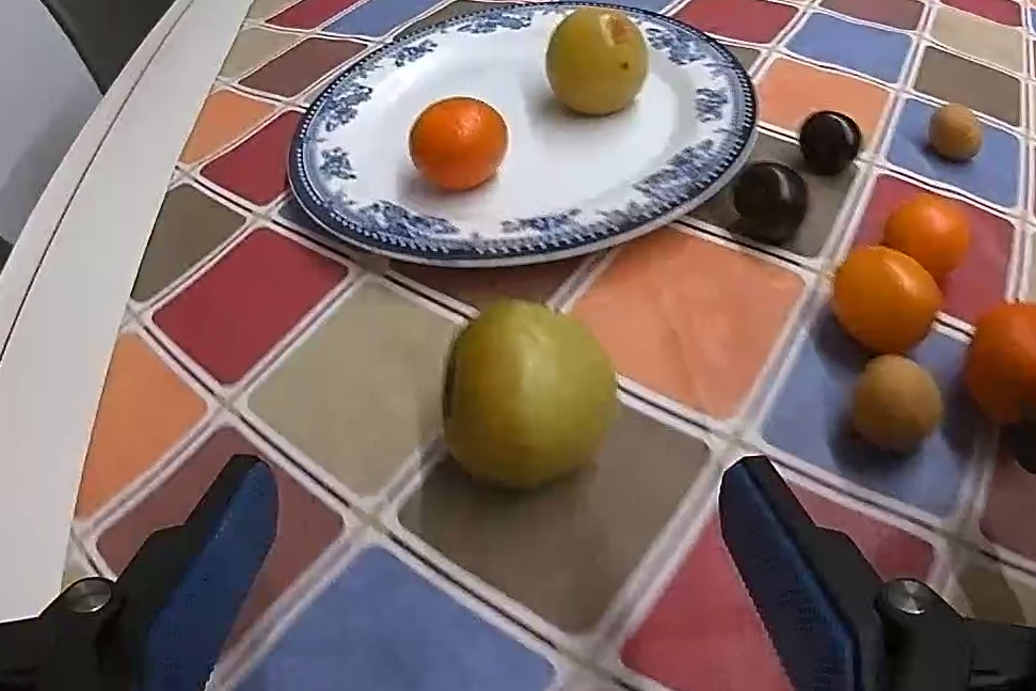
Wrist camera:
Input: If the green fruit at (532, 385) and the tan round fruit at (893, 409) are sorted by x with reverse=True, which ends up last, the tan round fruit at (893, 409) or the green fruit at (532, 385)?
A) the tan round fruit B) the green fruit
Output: B
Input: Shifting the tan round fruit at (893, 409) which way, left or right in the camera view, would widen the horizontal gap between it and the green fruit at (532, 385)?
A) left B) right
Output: B
